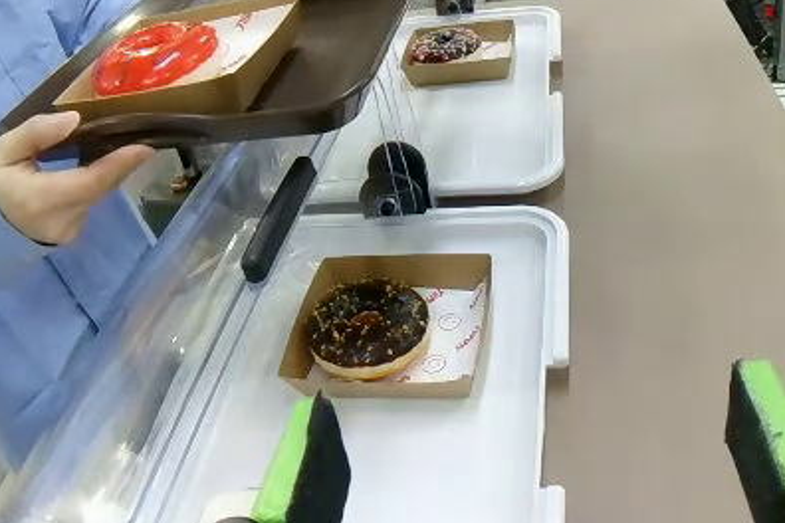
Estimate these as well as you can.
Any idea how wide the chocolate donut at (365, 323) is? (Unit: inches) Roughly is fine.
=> 4 in
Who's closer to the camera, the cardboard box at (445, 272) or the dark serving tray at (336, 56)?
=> the dark serving tray
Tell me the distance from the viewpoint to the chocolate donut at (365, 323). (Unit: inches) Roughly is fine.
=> 21 in
